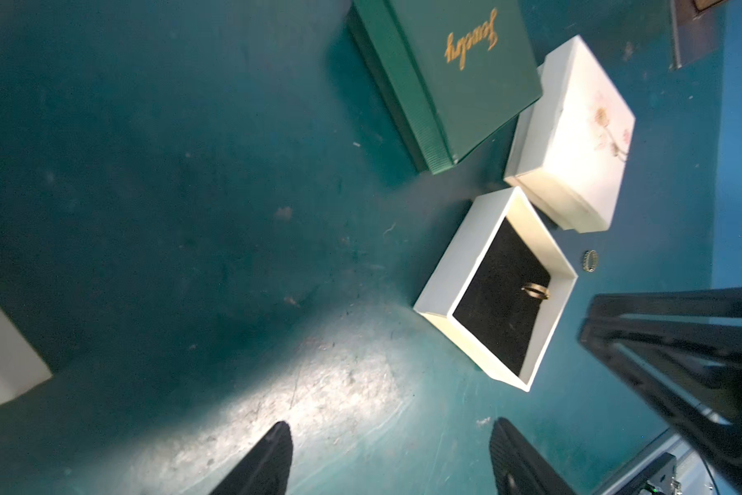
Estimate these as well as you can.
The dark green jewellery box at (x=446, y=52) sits 147mm from the gripper's fingertips.
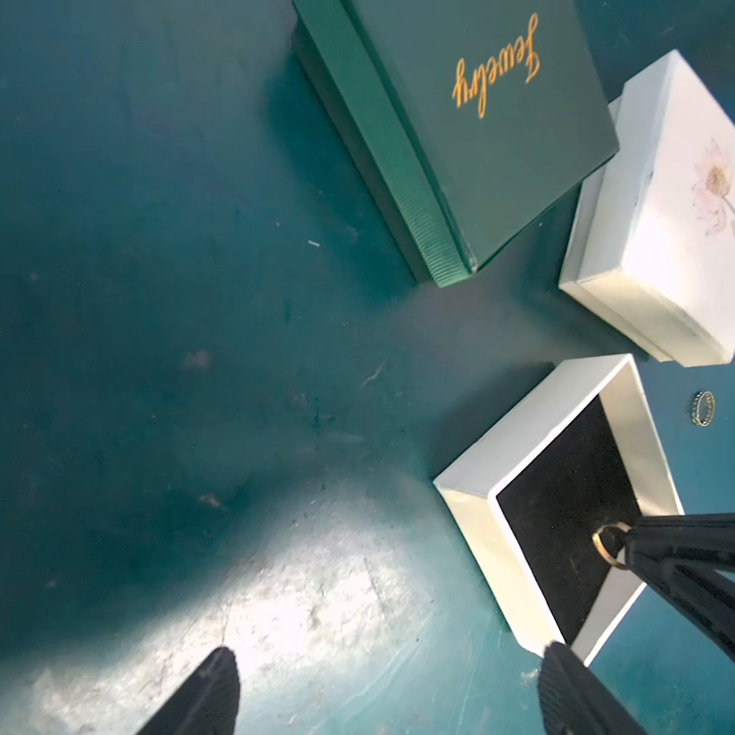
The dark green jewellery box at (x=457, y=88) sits 137mm from the gripper's fingertips.
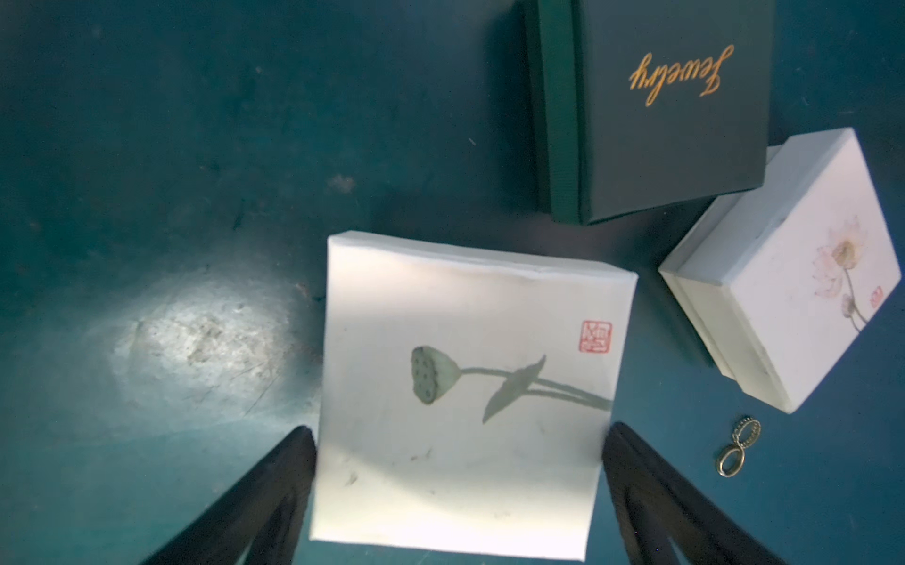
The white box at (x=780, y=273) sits 157mm from the gripper's fingertips.
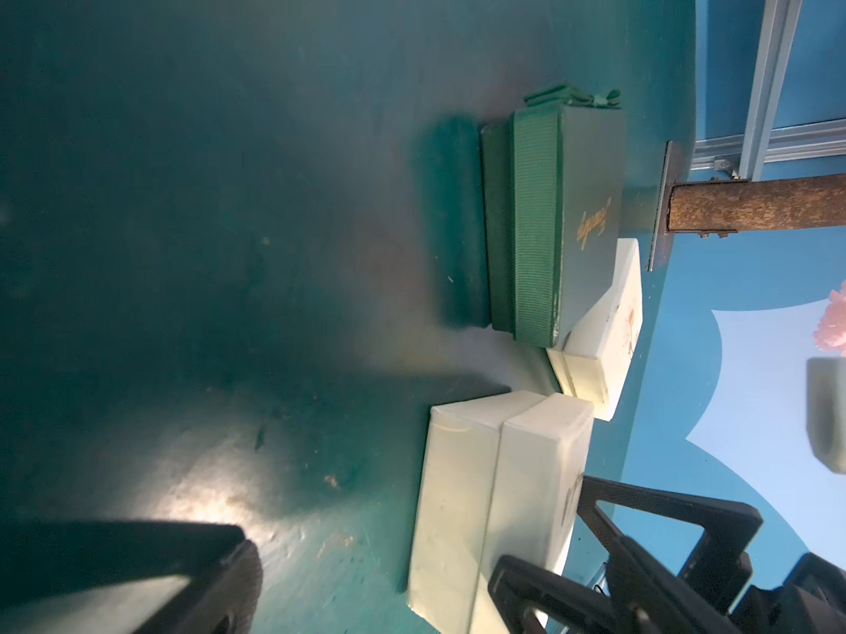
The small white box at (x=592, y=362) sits 145mm from the gripper's fingertips.
